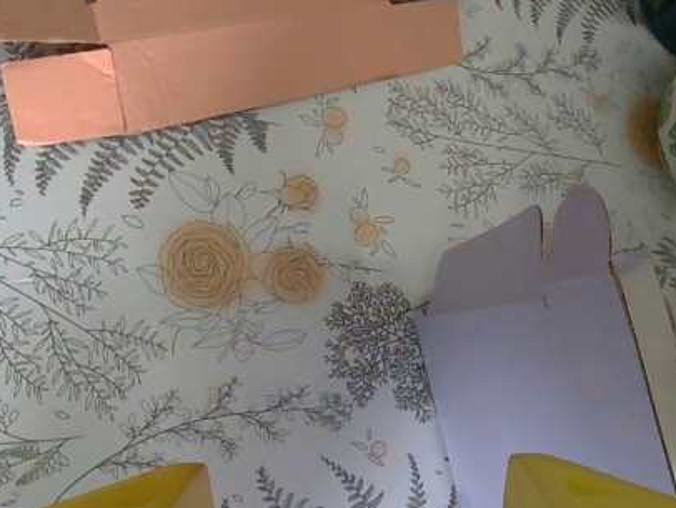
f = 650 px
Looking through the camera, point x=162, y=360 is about 27.6 centimeters away.
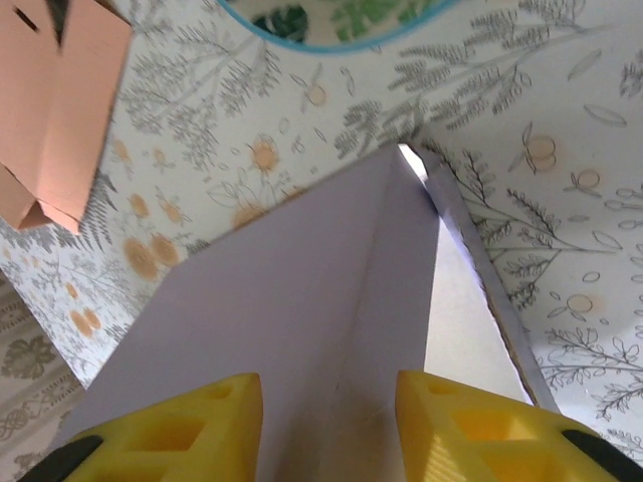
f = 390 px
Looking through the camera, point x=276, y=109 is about 20.0 centimeters away.
